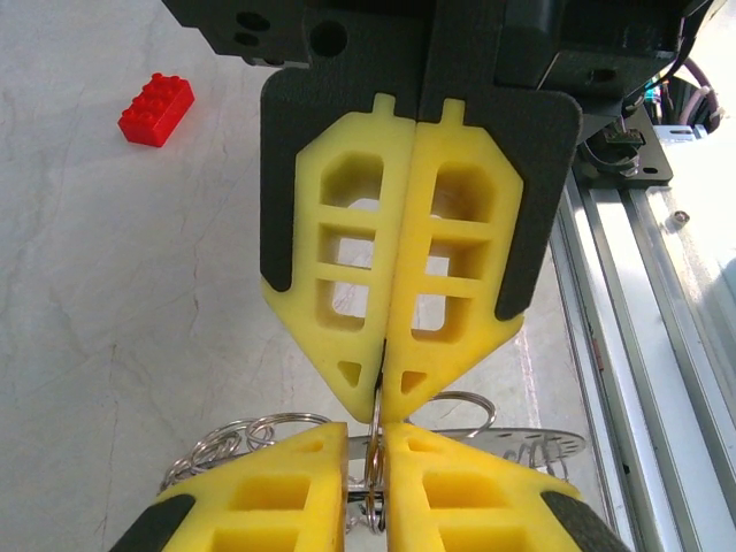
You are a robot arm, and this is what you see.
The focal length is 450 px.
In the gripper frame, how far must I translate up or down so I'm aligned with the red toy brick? up 3.6 cm
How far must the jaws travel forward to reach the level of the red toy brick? 31.3 cm
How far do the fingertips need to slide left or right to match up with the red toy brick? left 16.3 cm
